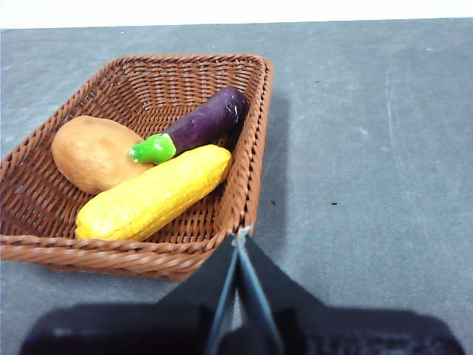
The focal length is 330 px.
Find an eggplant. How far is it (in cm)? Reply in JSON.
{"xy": [225, 109], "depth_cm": 31.4}
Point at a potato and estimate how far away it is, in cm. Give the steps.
Position in the image: (91, 146)
Endpoints: (58, 169), (134, 133)
Span in the image = sqrt((134 - 58)^2 + (169 - 133)^2) = 84 px
Physical span: about 6.6 cm
Distance from the camera = focal length * physical span / span in the image = 330 * 6.6 / 84 = 25.9 cm
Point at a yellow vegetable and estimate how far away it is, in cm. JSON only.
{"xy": [130, 211], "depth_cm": 21.8}
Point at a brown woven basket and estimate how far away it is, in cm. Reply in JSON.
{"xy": [142, 92], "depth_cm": 39.9}
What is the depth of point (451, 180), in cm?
29.9
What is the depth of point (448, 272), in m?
0.232
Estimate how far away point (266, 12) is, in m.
0.664
